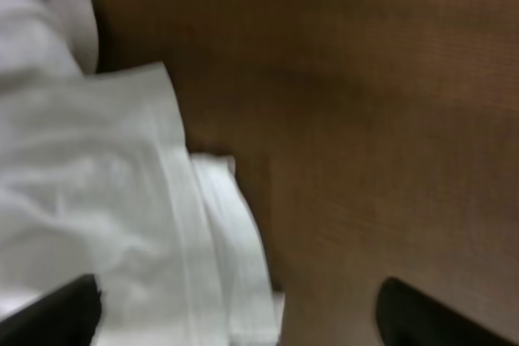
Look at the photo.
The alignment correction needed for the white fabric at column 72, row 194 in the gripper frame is 10.5 cm to the left and 2.2 cm down.
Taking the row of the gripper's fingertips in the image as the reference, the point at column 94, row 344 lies below it.
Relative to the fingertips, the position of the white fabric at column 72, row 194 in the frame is higher.
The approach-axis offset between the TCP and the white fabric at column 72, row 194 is 10.3 cm.
